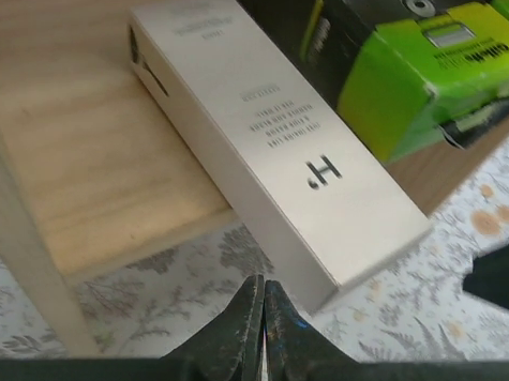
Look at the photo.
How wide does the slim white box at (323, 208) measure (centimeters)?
6.3 cm
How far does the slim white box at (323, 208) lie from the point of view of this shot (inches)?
6.5 in
